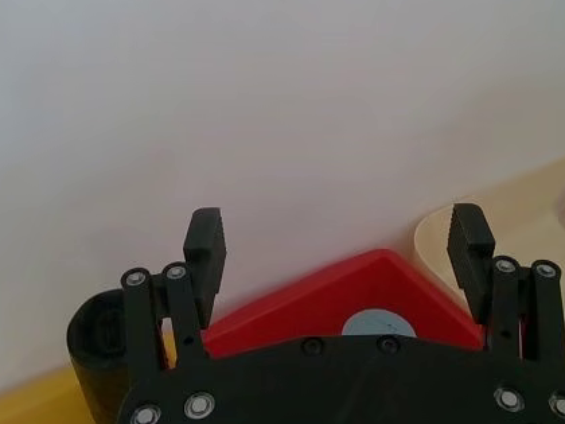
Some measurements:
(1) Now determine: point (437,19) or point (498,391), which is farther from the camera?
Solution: Point (437,19).
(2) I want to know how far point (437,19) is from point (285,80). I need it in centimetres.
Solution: 12.3 cm.
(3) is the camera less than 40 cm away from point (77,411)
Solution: Yes.
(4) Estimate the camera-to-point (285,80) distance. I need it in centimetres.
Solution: 31.1 cm.
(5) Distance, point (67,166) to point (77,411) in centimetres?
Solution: 16.1 cm.
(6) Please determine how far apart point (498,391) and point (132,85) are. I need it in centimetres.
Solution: 22.0 cm.
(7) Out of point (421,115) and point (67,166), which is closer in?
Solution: Point (67,166).
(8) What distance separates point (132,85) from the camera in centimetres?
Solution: 26.3 cm.
